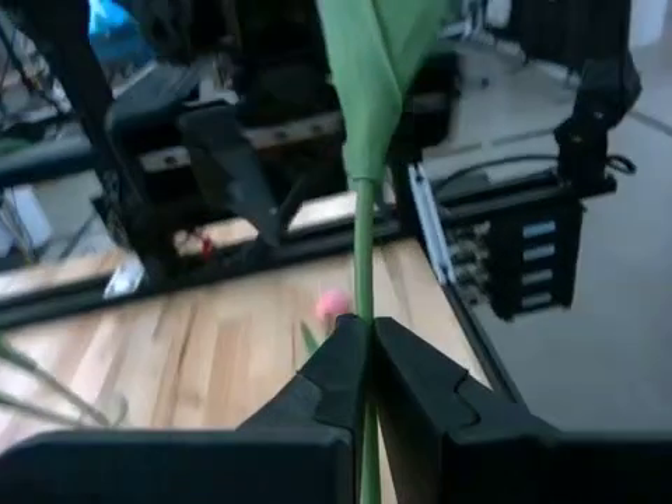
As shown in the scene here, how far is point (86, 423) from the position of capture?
1.492ft

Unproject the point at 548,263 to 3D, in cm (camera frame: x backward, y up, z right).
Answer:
(-66.8, -1.8, 31.1)

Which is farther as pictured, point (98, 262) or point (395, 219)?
point (98, 262)

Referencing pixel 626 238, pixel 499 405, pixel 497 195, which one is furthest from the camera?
pixel 626 238

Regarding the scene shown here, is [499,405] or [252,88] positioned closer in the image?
[499,405]

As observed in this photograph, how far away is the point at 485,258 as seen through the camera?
2.189ft

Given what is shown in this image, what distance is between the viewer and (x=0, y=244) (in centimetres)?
289.4

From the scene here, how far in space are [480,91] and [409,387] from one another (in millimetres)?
3863

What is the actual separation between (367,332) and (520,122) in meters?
3.157

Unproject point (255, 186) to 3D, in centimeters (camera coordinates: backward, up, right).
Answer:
(-22.0, 3.2, -3.9)

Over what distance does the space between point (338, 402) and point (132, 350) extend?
55.5cm

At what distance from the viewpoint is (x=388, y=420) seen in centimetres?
8.8

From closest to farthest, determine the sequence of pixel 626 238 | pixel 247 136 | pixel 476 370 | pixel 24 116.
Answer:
pixel 247 136, pixel 476 370, pixel 24 116, pixel 626 238

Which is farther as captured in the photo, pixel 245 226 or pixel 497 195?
pixel 245 226

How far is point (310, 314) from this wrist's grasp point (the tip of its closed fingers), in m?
0.441

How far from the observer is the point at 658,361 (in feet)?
4.751

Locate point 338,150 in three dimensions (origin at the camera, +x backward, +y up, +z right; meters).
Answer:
(-0.260, 0.058, 0.001)

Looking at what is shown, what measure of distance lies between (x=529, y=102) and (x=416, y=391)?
138.58 inches

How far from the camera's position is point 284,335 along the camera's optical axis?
20.55 inches

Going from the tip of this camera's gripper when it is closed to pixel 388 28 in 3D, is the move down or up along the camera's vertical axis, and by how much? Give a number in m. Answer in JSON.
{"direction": "up", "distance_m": 0.073}

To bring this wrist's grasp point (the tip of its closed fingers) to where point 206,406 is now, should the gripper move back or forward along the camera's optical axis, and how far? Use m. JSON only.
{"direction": "forward", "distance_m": 0.346}

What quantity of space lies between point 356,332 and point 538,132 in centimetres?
299.3

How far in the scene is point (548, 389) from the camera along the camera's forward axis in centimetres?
143.8

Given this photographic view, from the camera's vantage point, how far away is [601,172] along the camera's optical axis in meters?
0.622

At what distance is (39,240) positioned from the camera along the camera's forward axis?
2980 millimetres

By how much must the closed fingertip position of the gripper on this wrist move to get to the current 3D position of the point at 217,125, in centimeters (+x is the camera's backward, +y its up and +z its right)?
(-10.7, 8.1, -6.5)
